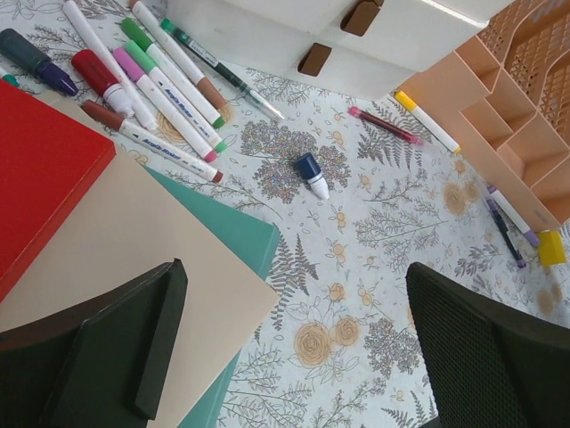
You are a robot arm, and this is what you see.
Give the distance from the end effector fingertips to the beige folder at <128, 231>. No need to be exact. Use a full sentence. The Euclidean distance from the gripper fingertips to the beige folder at <128, 231> is 18 cm.
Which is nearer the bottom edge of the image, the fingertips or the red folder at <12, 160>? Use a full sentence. The fingertips are nearer the bottom of the image than the red folder at <12, 160>.
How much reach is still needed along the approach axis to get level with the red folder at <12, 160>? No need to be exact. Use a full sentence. The forward distance from the fingertips along the gripper's pointing direction to the red folder at <12, 160> is 11 cm.
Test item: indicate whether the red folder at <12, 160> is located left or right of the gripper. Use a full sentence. Relative to the gripper, the red folder at <12, 160> is on the left.
